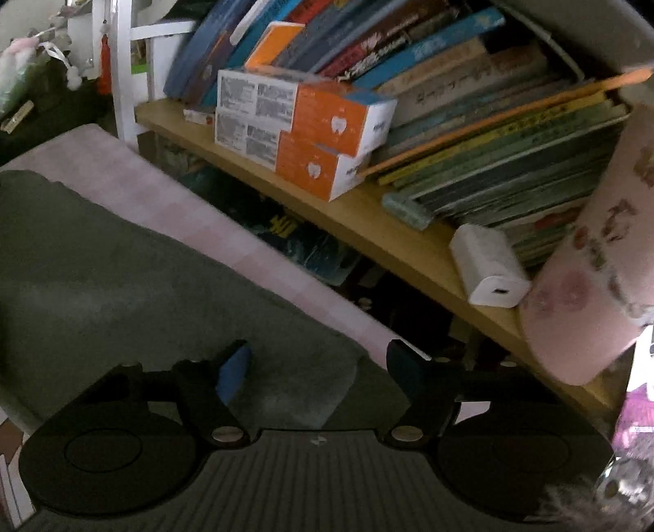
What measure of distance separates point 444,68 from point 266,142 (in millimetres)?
150

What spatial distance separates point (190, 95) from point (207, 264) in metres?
0.292

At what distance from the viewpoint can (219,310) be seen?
6.77 inches

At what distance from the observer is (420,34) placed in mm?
157

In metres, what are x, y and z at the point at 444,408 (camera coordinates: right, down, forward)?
(0.031, 0.033, 0.065)

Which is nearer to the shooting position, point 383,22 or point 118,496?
point 118,496

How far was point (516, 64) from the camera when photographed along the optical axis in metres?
0.138

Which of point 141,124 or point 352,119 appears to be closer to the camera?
point 352,119

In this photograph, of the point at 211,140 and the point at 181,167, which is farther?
the point at 181,167

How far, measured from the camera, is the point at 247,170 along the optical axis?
9.64 inches

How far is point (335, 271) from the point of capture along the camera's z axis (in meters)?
0.327

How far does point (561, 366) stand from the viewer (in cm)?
13.5

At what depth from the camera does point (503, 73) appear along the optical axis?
0.482 feet

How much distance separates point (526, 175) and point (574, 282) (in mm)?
86

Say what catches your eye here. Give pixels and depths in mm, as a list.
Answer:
- bookshelf (368, 213): 223 mm

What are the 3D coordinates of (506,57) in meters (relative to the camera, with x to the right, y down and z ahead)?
(0.131, -0.149, 0.140)

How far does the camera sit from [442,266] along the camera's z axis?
194mm

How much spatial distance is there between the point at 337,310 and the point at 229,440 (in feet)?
0.508
